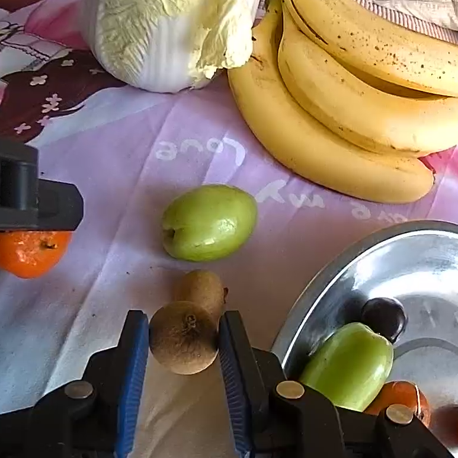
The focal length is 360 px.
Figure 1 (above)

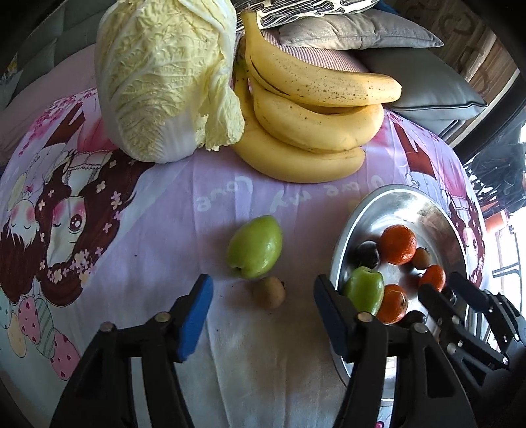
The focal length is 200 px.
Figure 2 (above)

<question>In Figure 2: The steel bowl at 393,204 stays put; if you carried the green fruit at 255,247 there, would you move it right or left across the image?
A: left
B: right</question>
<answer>B</answer>
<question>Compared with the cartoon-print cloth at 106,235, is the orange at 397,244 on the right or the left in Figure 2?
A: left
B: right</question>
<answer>B</answer>
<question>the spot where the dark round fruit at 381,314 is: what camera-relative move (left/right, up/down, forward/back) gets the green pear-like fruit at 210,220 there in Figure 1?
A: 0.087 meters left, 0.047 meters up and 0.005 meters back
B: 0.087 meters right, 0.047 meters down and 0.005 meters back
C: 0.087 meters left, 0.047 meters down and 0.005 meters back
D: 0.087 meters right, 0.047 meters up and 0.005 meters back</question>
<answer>B</answer>
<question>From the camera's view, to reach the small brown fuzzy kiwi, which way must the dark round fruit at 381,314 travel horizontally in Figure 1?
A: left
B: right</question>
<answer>A</answer>
